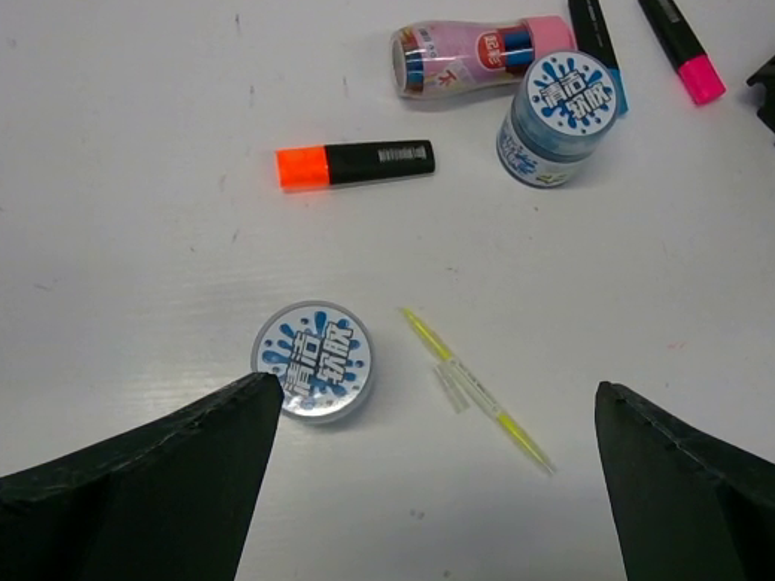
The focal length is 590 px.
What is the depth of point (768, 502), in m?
0.071
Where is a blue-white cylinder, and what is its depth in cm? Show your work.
Location: (565, 108)
Edge pixels: (526, 182), (592, 58)
Span in the image = √((592 − 526)² + (182 − 58)²) = 140 px
Physical span ≈ 8.8 cm
Distance = focal length × physical span / span in the image = 590 × 8.8 / 140 = 37.1 cm
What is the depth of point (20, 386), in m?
0.338
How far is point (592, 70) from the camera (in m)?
0.368
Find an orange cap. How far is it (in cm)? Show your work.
Location: (303, 167)
Edge pixels: (279, 170), (326, 165)
Span in the image = √((326 − 279)² + (170 − 165)²) = 47 px
Physical span ≈ 3.0 cm
Distance = focal length × physical span / span in the image = 590 × 3.0 / 47 = 37.7 cm
